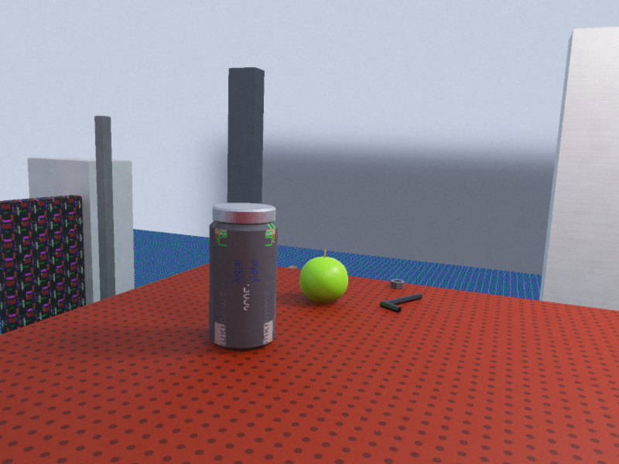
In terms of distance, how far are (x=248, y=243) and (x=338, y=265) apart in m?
0.21

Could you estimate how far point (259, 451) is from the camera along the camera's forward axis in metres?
0.34

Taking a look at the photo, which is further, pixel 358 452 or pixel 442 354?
pixel 442 354

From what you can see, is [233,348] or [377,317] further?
[377,317]

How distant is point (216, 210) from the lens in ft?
1.59

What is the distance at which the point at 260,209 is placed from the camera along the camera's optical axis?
482 millimetres

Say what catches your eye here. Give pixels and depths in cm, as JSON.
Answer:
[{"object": "jar", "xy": [242, 275], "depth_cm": 48.2}, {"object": "hex key", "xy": [398, 301], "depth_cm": 67.1}]

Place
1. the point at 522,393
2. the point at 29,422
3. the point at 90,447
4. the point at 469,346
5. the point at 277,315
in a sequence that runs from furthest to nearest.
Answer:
1. the point at 277,315
2. the point at 469,346
3. the point at 522,393
4. the point at 29,422
5. the point at 90,447

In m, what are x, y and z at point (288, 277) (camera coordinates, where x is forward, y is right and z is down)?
(0.800, -0.034, 0.073)

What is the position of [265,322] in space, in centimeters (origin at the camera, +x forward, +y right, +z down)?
(50.1, -4.5, 9.1)

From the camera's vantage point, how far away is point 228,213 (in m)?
0.48

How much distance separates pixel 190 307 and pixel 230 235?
0.20 m

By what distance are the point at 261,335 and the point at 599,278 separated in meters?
1.17

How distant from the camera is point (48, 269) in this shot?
7.372ft

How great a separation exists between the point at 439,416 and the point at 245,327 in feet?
0.66

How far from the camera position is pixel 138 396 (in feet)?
1.32

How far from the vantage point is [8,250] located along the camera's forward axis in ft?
6.75

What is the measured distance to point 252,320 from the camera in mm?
492
